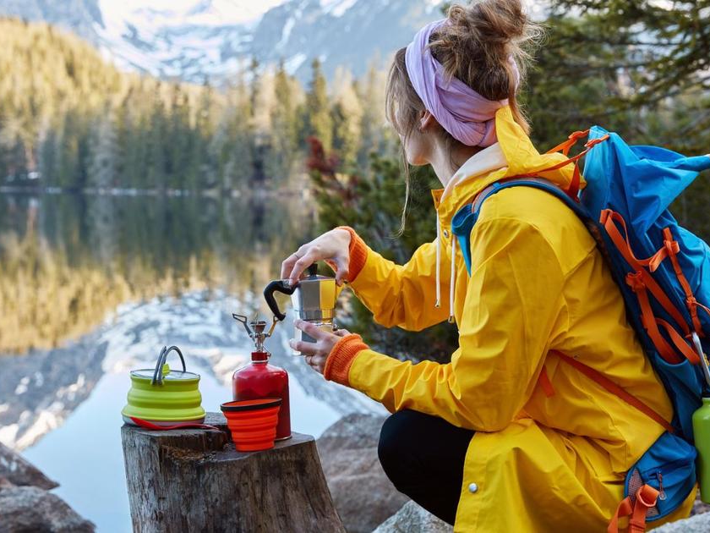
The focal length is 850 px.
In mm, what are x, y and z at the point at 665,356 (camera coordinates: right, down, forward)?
(730, 212, 1973)

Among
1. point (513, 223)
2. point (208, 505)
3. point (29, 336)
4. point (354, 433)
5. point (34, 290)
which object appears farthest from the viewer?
point (34, 290)

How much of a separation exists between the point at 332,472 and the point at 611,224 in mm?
3131

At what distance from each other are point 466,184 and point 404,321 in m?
0.77

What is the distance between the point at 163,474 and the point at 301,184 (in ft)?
182

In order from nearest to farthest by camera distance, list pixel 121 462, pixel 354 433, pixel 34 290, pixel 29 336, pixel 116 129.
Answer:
pixel 354 433 < pixel 121 462 < pixel 29 336 < pixel 34 290 < pixel 116 129

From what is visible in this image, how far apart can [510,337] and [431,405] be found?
0.87 feet

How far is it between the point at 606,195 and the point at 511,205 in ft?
0.76

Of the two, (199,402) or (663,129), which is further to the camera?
(663,129)

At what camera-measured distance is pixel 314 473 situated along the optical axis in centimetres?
246

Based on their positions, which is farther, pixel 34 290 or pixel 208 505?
pixel 34 290

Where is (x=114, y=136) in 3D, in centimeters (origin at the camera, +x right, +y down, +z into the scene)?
(-1975, -1068, 7134)

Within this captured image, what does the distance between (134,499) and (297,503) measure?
1.49 ft

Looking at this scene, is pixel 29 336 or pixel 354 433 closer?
pixel 354 433

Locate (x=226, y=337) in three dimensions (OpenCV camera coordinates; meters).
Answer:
(-1.84, 1.02, 12.33)

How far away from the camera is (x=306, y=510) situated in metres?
2.42

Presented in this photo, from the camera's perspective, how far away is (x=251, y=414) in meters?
2.34

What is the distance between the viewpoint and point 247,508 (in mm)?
2330

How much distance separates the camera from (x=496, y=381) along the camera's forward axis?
1.89m

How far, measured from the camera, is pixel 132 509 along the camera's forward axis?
8.06 feet

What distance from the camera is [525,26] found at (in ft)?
7.19

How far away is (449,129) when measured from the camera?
86.4 inches

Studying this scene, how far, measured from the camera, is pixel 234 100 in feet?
222
